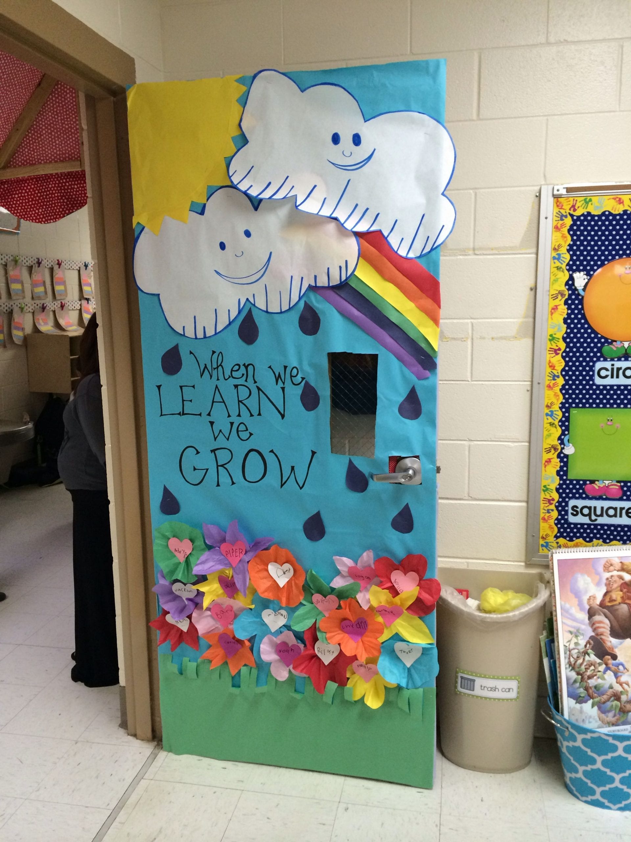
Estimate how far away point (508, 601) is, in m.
2.049
